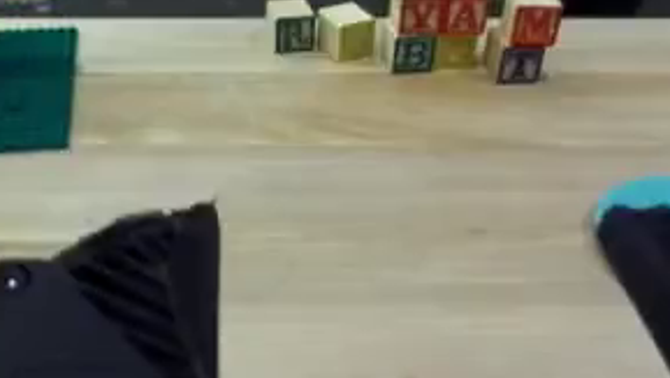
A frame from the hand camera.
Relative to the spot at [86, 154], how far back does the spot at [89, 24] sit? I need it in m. 0.138 metres
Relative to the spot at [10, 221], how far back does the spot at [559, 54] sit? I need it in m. 0.199 metres
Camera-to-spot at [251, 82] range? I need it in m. 0.583 metres
